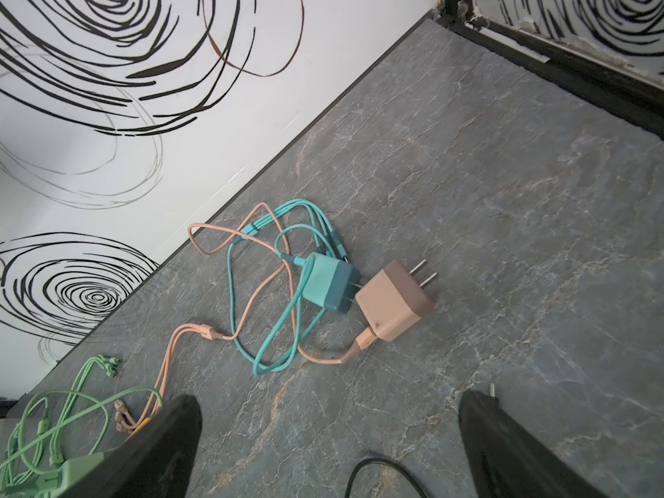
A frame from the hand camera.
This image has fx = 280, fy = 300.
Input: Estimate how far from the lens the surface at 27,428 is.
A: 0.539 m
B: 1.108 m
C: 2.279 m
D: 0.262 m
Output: A
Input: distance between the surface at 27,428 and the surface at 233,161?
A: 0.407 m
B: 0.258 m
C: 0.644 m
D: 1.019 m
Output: C
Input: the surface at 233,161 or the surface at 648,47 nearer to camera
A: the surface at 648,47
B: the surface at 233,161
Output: A
